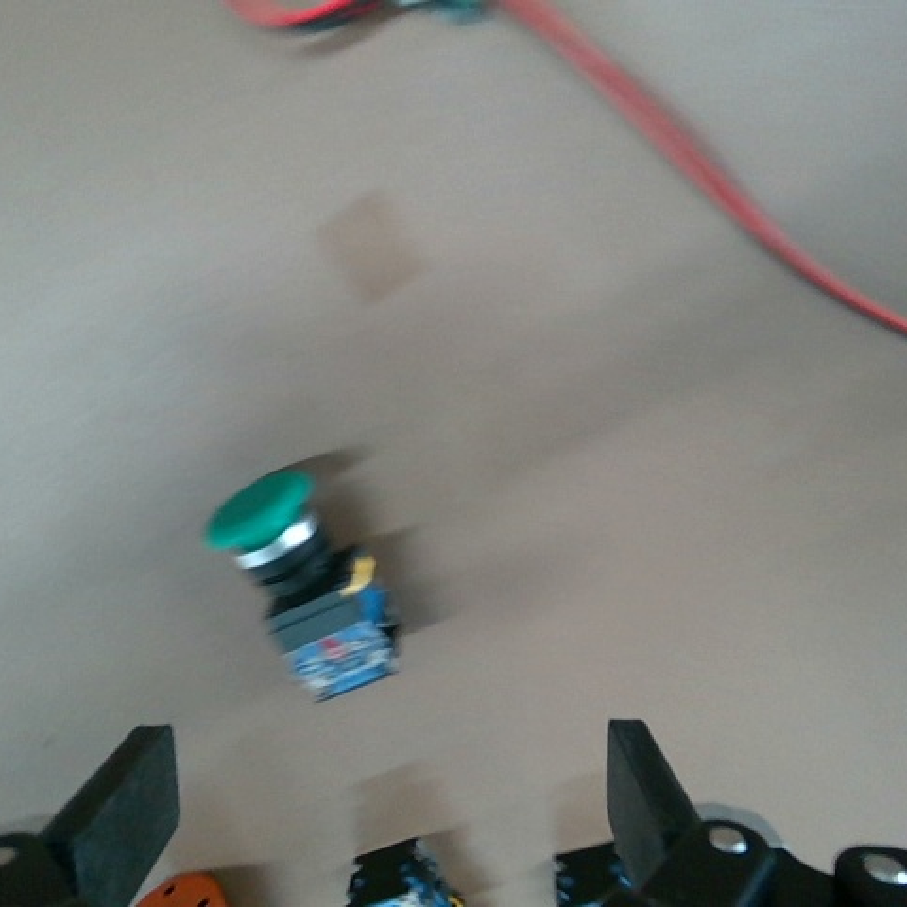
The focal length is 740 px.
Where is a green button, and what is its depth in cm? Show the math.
Position in the image: (271, 505)
Edges: (217, 547), (307, 475)
Size in the image = sqrt((307 - 217)^2 + (547 - 475)^2) = 115 px
True size ≈ 3.7 cm
Distance = focal length * true size / size in the image = 740 * 3.7 / 115 = 23.8 cm
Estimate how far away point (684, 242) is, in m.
0.228
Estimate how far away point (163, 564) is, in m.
0.278
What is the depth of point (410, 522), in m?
0.268
